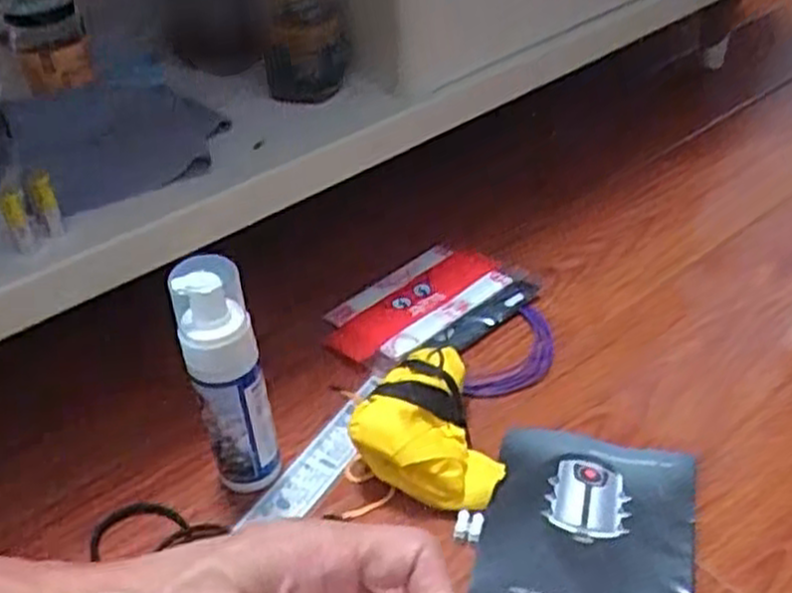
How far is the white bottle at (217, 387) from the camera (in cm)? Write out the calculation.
Edge pixels: (195, 255), (256, 491)
Physical size ≈ 16.2 cm
Apparent size = √((256 − 195)² + (491 − 255)²) = 244 px
Focal length ≈ 790 px
Distance = focal length × physical size ÷ apparent size = 790 × 16.2 ÷ 244 = 52.5 cm
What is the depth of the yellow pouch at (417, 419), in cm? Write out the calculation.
Edge pixels: (417, 349), (481, 510)
Physical size ≈ 12.5 cm
Apparent size = √((481 − 417)² + (510 − 349)²) = 173 px
Distance = focal length × physical size ÷ apparent size = 790 × 12.5 ÷ 173 = 57.1 cm
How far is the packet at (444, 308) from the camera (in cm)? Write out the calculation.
Edge pixels: (354, 363), (511, 266)
Physical size ≈ 16.5 cm
Apparent size = √((511 − 354)² + (363 − 266)²) = 185 px
Distance = focal length × physical size ÷ apparent size = 790 × 16.5 ÷ 185 = 70.5 cm
